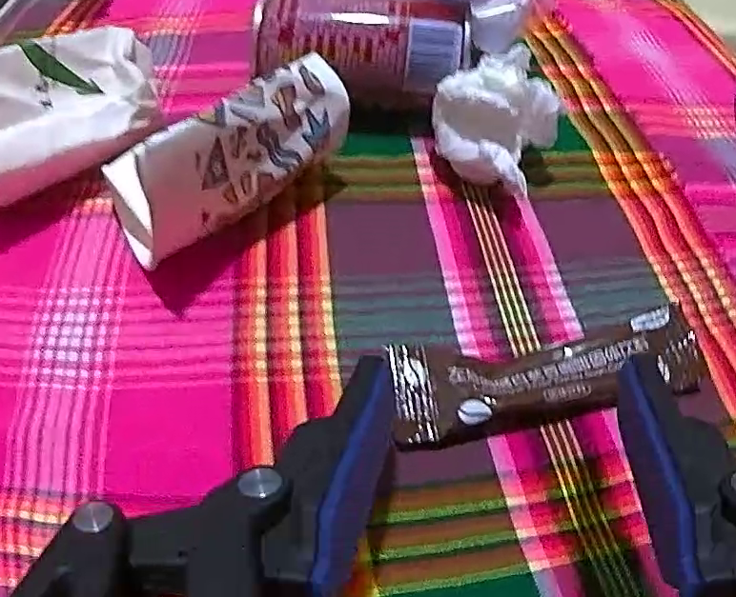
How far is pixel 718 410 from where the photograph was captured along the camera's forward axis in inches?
6.05

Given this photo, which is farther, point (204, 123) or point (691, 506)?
point (204, 123)

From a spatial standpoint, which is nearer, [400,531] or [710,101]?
[400,531]

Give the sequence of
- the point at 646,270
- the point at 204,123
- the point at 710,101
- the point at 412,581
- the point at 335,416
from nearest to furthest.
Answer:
the point at 335,416 < the point at 412,581 < the point at 204,123 < the point at 646,270 < the point at 710,101

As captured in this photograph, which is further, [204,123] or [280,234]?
[280,234]

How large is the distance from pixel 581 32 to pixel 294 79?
210mm

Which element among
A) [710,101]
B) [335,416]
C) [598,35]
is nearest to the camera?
[335,416]

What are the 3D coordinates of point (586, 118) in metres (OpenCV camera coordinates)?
(0.099, -0.082, 0.246)

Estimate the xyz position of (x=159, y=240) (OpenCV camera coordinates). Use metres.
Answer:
(-0.060, -0.015, 0.160)

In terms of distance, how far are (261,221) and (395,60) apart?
0.254 feet

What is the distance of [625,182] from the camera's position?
0.719 feet

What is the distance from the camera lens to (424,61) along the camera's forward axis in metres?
0.21

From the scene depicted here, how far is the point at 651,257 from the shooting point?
0.19 meters

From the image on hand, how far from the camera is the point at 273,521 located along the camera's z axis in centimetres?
7.9

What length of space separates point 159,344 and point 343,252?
6.7cm

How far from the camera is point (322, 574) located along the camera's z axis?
7.3cm

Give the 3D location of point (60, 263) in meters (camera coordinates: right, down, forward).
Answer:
(-0.110, -0.009, 0.189)

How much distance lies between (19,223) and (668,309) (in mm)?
234

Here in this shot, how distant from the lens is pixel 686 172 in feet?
0.73

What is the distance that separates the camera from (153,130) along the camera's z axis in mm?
220

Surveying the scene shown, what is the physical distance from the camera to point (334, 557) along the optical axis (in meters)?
0.08

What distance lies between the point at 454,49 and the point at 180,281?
129mm

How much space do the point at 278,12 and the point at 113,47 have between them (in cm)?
7.0
